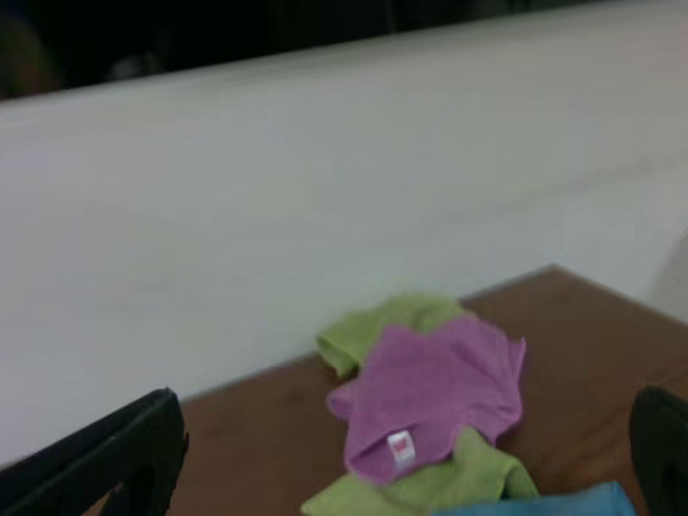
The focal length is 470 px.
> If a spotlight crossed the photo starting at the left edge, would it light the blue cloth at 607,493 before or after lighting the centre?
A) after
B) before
A
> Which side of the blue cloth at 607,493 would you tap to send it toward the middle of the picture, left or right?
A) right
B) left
A
